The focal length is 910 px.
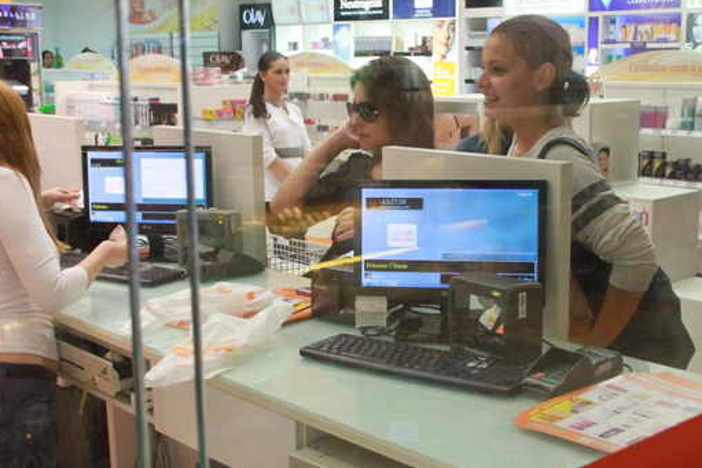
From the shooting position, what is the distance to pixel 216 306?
2.19 meters

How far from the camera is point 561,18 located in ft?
20.8

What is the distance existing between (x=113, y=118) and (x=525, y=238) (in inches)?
88.6

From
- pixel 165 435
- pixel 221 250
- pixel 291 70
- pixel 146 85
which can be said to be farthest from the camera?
pixel 291 70

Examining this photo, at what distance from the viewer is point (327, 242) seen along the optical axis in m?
2.62

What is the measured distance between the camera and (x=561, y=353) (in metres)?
1.92

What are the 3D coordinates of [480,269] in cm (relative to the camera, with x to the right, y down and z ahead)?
(31, 8, 216)

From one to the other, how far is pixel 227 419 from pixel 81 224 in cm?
96

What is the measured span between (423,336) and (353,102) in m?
1.07

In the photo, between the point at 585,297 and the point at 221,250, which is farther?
the point at 221,250

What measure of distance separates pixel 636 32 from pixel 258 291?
4820 mm

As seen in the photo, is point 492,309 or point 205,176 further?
point 205,176

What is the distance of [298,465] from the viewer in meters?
1.84

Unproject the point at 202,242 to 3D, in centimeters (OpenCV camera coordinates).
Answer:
(-42, 2, 258)

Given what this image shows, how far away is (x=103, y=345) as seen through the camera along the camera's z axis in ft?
7.29

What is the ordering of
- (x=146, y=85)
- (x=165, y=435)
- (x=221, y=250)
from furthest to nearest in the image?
(x=221, y=250), (x=165, y=435), (x=146, y=85)

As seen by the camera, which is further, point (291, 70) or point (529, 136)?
point (291, 70)

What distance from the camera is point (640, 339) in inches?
85.2

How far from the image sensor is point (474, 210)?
7.04ft

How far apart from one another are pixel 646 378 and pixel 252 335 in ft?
2.82

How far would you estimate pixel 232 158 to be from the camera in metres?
3.01

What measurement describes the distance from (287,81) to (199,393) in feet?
13.4

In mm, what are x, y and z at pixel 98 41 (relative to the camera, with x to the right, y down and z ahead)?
(-367, -279, 1335)
